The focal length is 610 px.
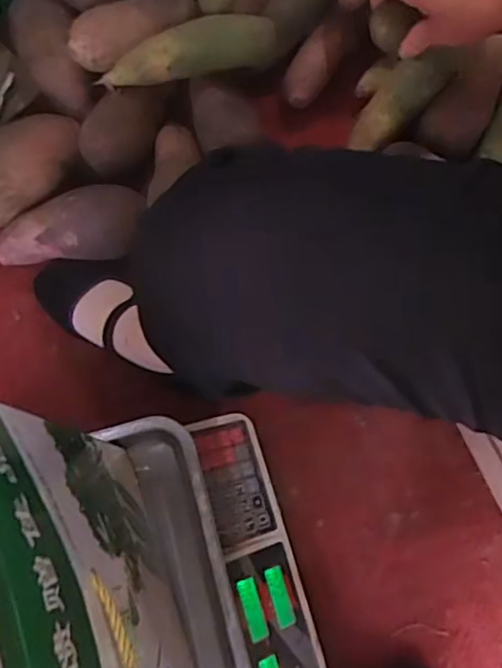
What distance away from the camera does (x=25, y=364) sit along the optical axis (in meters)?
0.694

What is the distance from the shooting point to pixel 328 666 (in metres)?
0.610

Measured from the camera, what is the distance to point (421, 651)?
62.0cm

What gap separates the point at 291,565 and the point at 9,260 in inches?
18.18

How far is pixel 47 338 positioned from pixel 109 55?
0.326 metres

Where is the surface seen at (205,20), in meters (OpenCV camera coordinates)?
(-0.050, -0.341, 0.669)

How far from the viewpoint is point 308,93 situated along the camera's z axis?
734 mm

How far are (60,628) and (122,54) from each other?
2.037 feet

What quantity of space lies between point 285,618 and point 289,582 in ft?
0.110

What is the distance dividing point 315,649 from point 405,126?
563 mm

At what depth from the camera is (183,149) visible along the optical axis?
2.271ft

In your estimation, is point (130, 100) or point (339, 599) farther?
point (130, 100)

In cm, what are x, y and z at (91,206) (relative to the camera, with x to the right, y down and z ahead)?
(-17.3, -13.8, 66.7)

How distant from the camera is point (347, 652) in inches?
24.33

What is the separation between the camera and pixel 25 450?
1.070 feet

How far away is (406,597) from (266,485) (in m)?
0.187

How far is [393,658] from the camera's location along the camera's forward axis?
0.617 meters

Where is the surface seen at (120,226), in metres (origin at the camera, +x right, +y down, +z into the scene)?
(-0.144, -0.119, 0.680)

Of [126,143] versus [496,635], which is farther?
[126,143]

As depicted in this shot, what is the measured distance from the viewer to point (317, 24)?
735 millimetres
